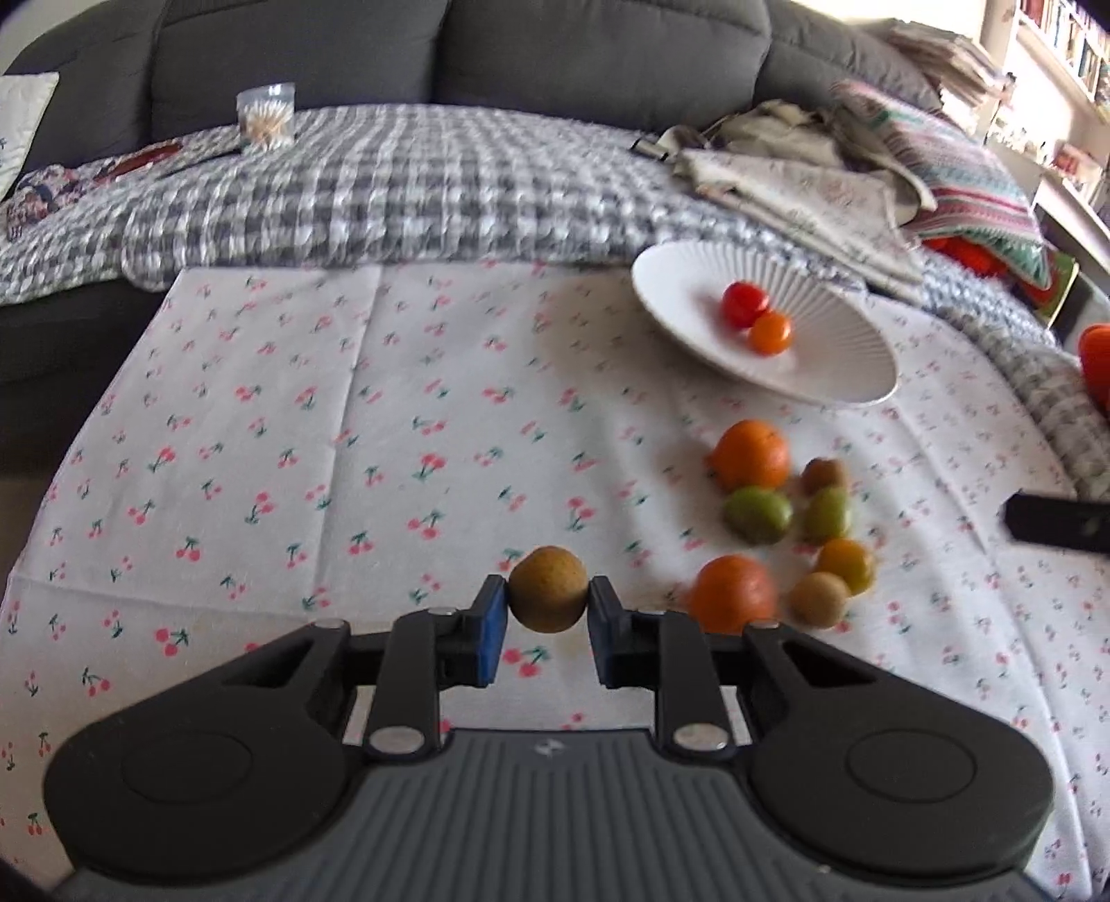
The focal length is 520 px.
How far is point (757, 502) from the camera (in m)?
0.242
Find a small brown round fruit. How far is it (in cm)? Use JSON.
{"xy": [818, 599], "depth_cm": 21.0}
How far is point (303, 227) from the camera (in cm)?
36.5
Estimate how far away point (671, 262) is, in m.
0.392
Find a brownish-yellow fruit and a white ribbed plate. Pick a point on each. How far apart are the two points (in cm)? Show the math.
Brownish-yellow fruit: pixel (549, 583), depth: about 14.3 cm
White ribbed plate: pixel (838, 361), depth: about 35.4 cm
Gap across the image: about 25.5 cm
Depth gap = 35.4 - 14.3 = 21.1 cm
Total distance = sqrt(gap across the image^2 + depth gap^2) = sqrt(25.5^2 + 21.1^2) = 33.1 cm
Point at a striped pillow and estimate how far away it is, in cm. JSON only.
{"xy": [938, 157], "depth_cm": 52.2}
